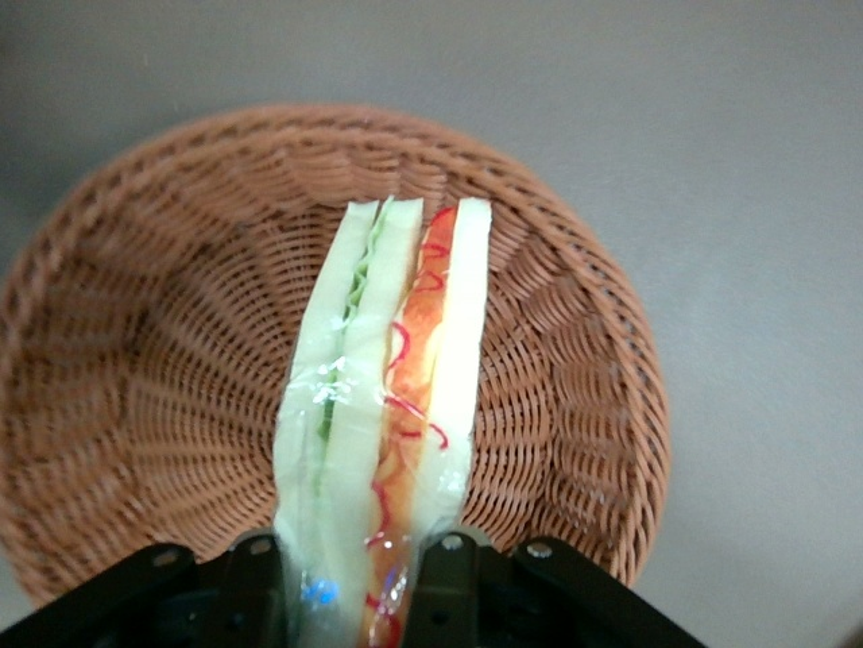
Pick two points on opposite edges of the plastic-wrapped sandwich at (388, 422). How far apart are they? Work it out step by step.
Real size ≈ 4.8 cm
Edge pixels: (280, 412), (470, 430)
Apparent size = √((470 - 280)² + (430 - 412)²) = 191 px
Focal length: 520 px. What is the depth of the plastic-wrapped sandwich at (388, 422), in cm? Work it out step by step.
Depth = focal length · real size / apparent size = 520 · 4.8 / 191 = 13.1 cm
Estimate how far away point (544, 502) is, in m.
0.270
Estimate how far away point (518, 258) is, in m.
0.226
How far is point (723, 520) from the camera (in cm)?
29.2
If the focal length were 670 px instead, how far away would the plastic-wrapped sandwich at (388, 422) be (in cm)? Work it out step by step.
Depth = focal length · real size / apparent size = 670 · 4.8 / 191 = 16.8 cm
